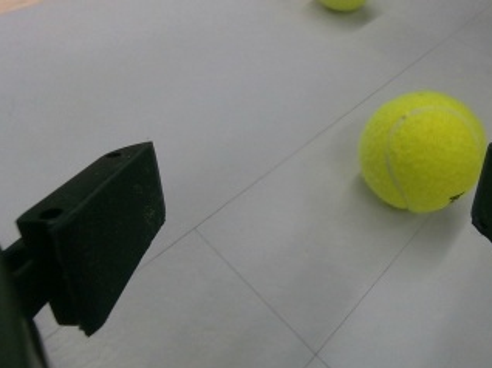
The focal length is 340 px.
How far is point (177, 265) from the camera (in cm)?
17.4
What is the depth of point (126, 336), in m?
0.152
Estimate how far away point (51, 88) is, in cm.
24.5
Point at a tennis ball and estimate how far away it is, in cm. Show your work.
Pixel: (423, 136)
Endpoints: (378, 195), (466, 107)
Span in the image = √((466 − 378)² + (195 − 107)²) = 124 px
Real span ≈ 6.3 cm
Depth = focal length × real span / span in the image = 340 × 6.3 / 124 = 17.3 cm
